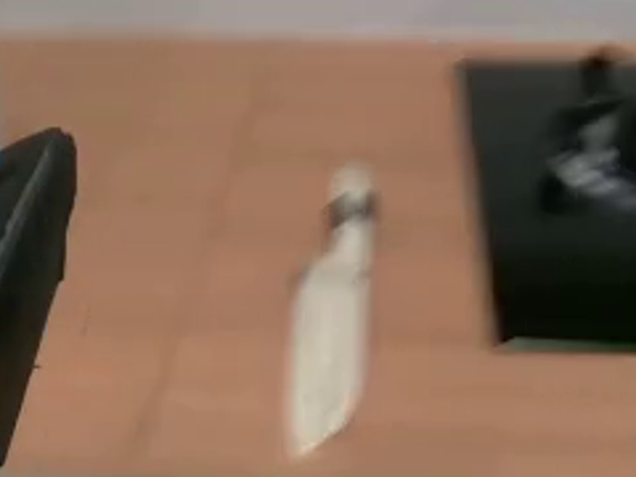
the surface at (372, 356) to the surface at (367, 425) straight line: 4.9 cm
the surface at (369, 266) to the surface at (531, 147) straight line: 19.5 cm
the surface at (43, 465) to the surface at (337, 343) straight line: 16.6 cm
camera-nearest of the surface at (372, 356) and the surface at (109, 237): the surface at (372, 356)
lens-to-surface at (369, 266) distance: 55.9 cm
